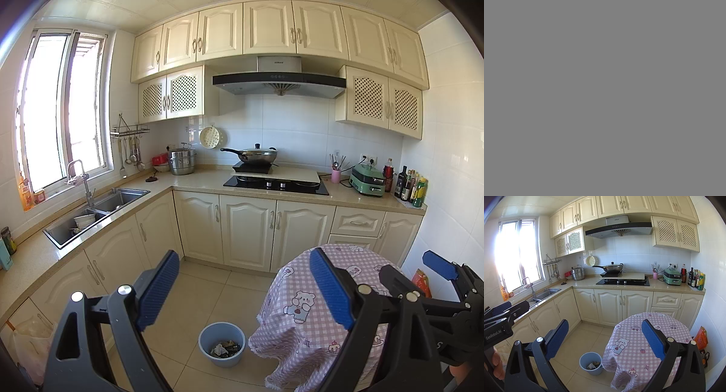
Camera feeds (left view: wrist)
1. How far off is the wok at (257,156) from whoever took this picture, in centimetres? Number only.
135.1
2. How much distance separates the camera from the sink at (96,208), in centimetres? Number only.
106.7
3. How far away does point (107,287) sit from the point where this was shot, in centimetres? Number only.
76.0
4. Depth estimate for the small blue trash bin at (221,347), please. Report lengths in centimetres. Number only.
85.2
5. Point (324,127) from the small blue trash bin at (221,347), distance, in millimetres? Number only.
1838
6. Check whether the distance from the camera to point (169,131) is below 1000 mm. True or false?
false
